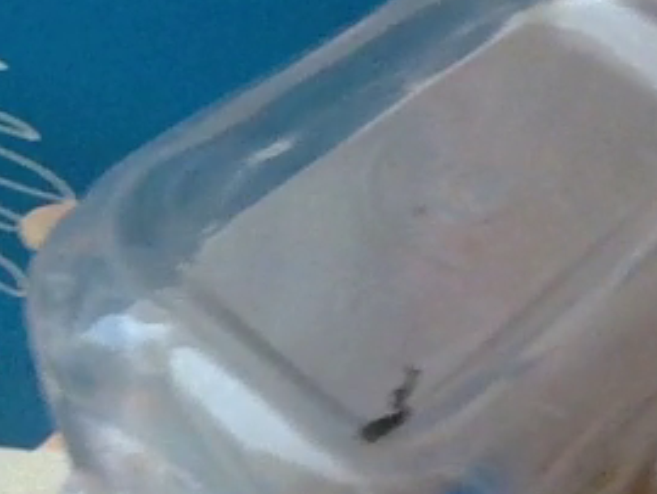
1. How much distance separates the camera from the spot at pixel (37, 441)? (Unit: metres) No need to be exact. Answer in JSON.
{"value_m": 0.55}
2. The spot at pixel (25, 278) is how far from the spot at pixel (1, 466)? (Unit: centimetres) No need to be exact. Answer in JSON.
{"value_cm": 19}
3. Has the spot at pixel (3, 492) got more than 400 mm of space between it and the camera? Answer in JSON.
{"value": true}
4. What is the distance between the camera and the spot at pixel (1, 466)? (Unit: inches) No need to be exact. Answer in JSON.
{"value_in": 22}
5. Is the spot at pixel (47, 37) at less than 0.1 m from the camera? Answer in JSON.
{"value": false}
